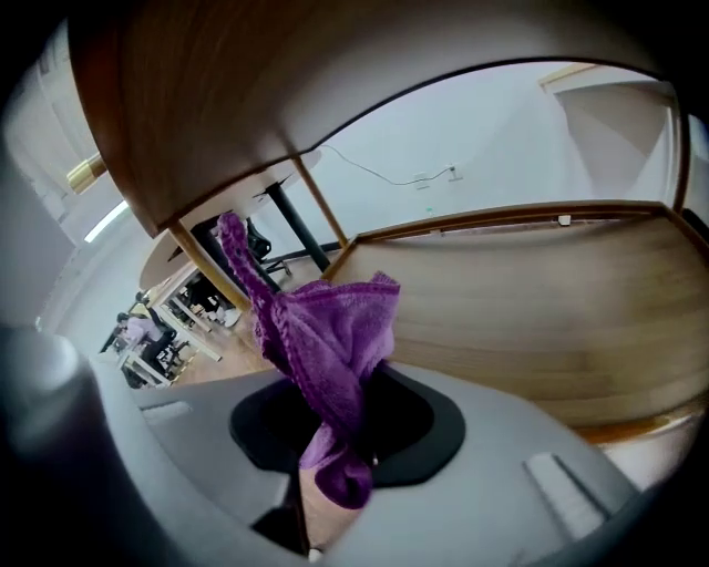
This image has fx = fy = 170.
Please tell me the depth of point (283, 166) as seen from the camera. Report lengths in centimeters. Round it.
48
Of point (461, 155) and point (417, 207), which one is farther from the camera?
point (417, 207)
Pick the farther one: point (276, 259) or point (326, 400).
point (276, 259)
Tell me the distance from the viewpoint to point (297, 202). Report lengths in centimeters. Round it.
155
